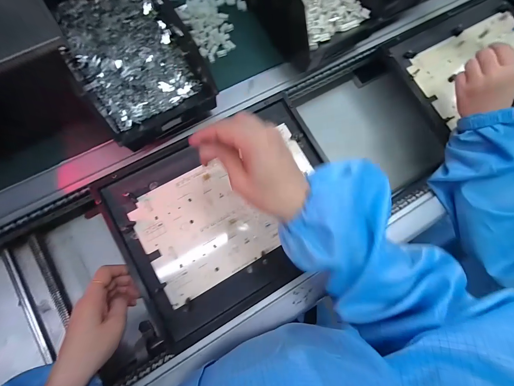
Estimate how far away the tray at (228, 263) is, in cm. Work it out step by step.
Opposite edges: (125, 262), (323, 161)
Physical size ≈ 34.8 cm
Size in pixels = √((323 − 125)² + (262 − 161)²) = 222 px
Focal length ≈ 230 px
Depth = focal length × physical size / size in pixels = 230 × 34.8 / 222 = 36.1 cm
